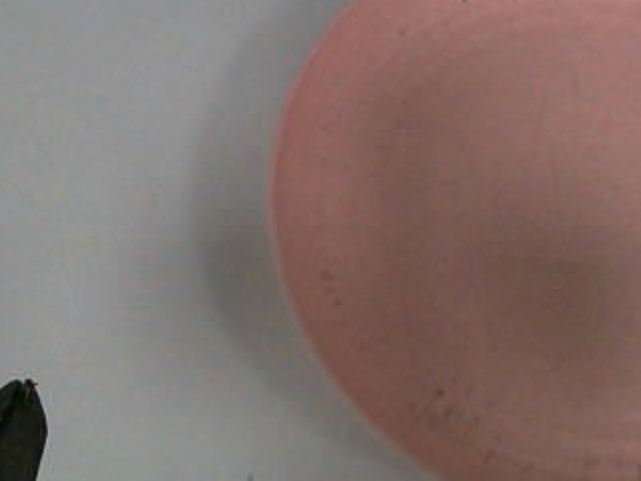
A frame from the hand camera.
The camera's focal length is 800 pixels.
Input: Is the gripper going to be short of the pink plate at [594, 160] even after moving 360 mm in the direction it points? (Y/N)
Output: N
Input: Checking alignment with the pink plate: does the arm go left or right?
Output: right
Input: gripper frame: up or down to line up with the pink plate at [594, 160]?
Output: down
